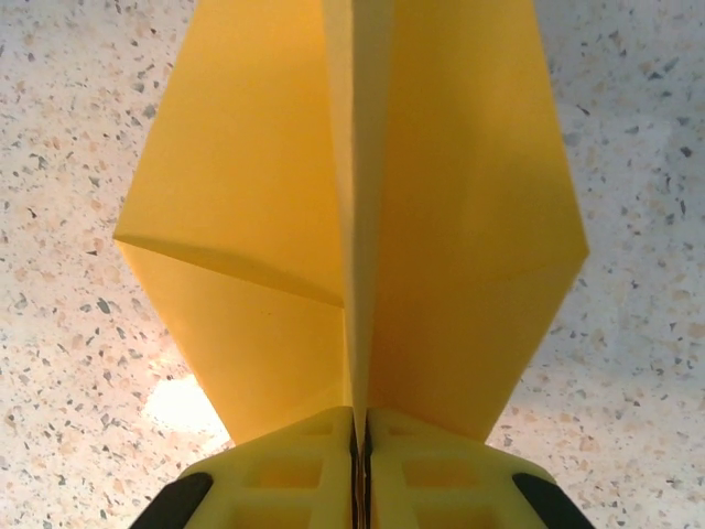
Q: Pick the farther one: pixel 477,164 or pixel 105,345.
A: pixel 105,345
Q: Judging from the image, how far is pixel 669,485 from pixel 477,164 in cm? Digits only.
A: 10.5
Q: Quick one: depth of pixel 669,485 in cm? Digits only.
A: 11.6
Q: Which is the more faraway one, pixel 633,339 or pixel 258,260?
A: pixel 633,339
